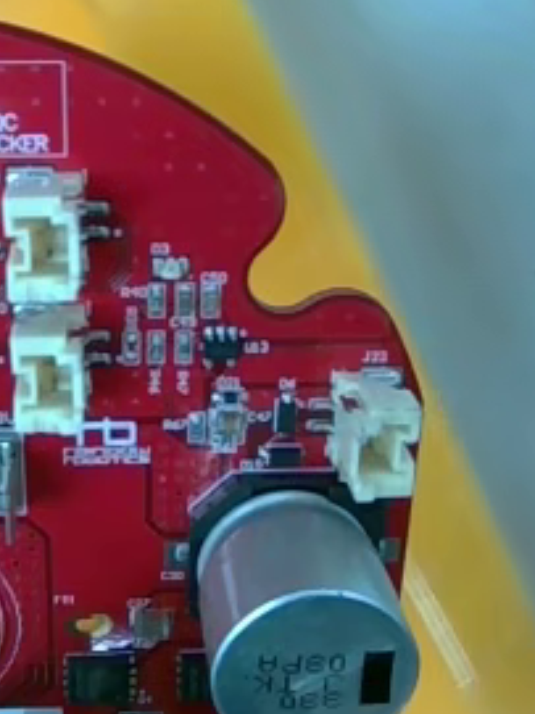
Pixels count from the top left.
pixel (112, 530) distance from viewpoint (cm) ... 9.9
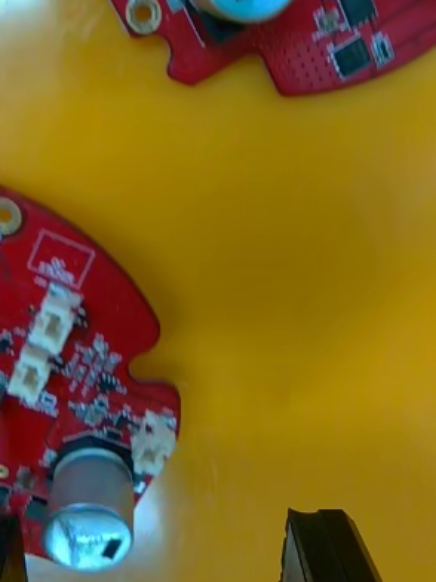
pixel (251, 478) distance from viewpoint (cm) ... 13.5
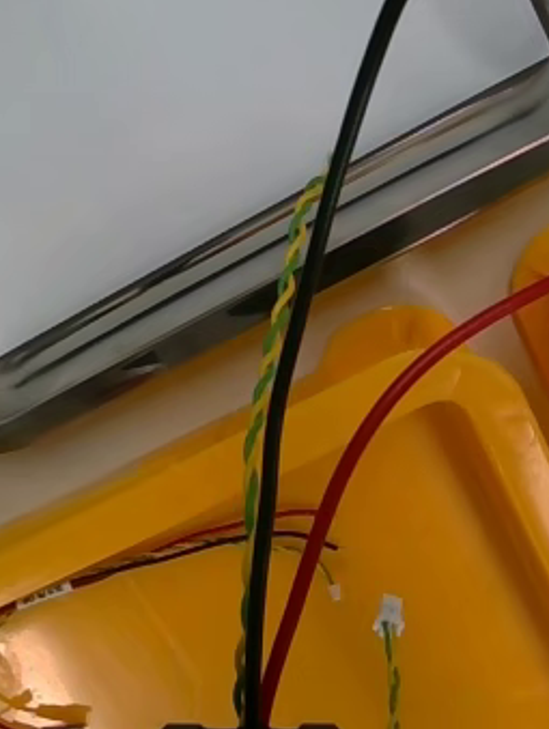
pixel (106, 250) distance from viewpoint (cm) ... 27.4
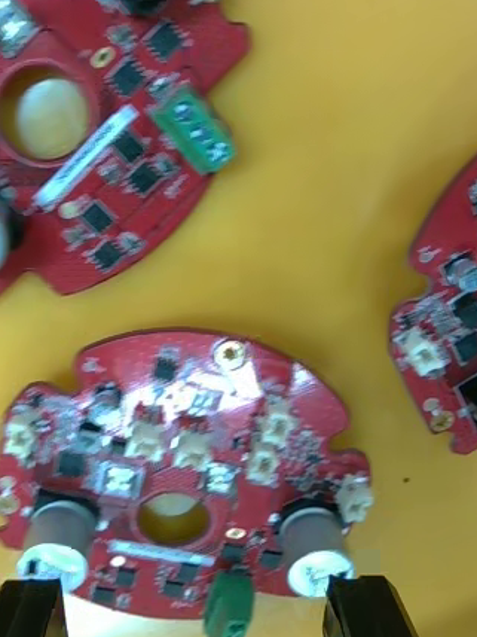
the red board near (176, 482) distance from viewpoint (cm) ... 14.4
